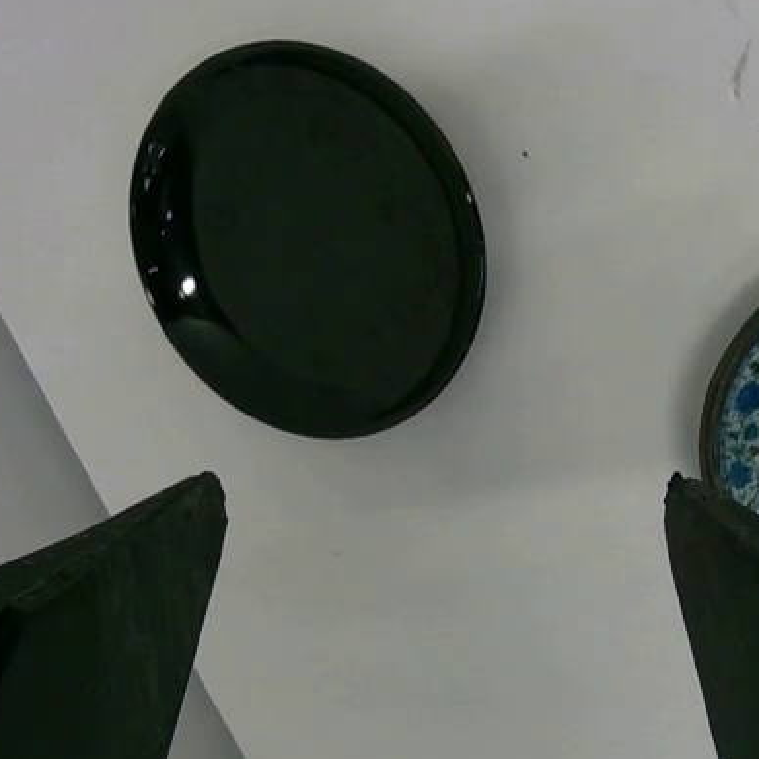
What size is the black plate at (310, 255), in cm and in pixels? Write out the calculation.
Physical size ≈ 14.8 cm
Edges: (216, 56), (398, 420)
Apparent size = √((398 − 216)² + (420 − 56)²) = 407 px
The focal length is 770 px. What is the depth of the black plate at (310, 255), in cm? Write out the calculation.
Depth = focal length × physical size / apparent size = 770 × 14.8 / 407 = 28.0 cm
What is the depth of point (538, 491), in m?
0.313
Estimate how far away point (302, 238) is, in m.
0.295
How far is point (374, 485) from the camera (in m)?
0.338
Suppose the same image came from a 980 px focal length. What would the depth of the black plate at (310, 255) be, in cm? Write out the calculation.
Depth = focal length × physical size / apparent size = 980 × 14.8 / 407 = 35.6 cm
